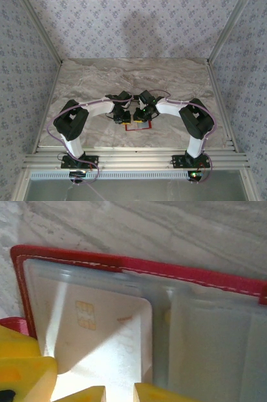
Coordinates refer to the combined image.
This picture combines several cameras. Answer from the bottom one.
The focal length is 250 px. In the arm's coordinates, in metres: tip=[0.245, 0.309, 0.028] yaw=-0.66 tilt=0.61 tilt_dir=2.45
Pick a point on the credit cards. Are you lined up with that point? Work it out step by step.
Credit cards: pixel (103, 339)
Going straight down, the gripper lands at: (127, 388)
Gap right in the image ≈ -0.010 m
Gap up in the image ≈ 0.019 m
Image right, in the arm's axes = (cos(yaw), sin(yaw)) = (cos(-0.66), sin(-0.66)) = (0.790, -0.613)
Image up, in the arm's axes = (-sin(yaw), cos(yaw)) = (0.613, 0.790)
Move = gap right * image right + gap up * image up = -0.010 * (0.790, -0.613) + 0.019 * (0.613, 0.790) = (0.004, 0.021) m
Target = tip + move = (0.245, 0.309) + (0.004, 0.021) = (0.249, 0.330) m
Distance to move = sqrt(0.004^2 + 0.021^2) = 0.021 m
Lined up (within 0.02 m)? 0.021 >= 0.02, so no
